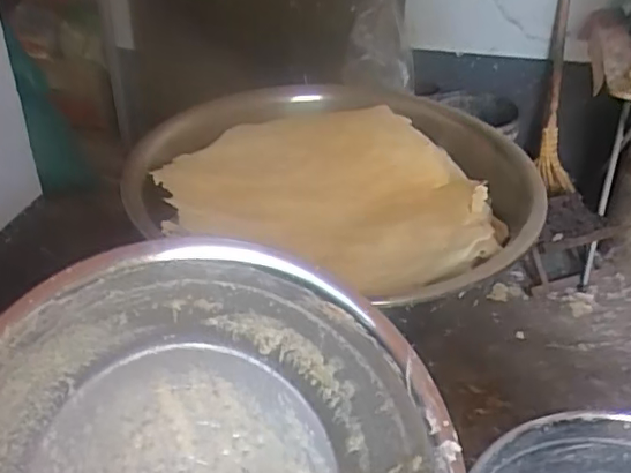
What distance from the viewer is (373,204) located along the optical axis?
1.12 meters

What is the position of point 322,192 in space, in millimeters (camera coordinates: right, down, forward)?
(12, -78, 1136)

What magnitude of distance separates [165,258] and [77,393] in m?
0.23

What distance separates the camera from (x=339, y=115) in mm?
1288

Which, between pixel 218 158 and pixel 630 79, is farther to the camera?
pixel 630 79

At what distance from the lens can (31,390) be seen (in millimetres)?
743

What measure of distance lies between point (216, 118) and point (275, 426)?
60.6 cm

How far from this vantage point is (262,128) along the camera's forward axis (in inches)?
48.01

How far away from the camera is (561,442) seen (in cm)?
100.0

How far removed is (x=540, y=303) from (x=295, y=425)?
1.24m

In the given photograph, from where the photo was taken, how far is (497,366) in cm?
173.1

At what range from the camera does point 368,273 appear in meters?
0.93

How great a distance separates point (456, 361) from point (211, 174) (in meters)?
0.92

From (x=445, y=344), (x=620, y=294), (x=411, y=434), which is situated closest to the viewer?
(x=411, y=434)

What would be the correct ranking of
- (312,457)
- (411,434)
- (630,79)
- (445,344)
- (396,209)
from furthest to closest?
(445,344) > (630,79) > (396,209) > (312,457) > (411,434)

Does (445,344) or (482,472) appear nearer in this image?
(482,472)

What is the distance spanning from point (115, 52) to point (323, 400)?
1.78 m

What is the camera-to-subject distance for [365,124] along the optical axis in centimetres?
124.0

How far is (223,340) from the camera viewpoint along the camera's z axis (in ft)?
2.91

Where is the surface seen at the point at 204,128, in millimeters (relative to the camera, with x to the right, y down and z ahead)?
(-211, -206, 1224)

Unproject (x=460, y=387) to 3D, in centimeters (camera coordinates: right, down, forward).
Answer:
(37.3, 38.8, 169.1)

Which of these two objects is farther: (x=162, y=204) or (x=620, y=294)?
(x=620, y=294)

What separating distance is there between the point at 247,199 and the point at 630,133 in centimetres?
116.4
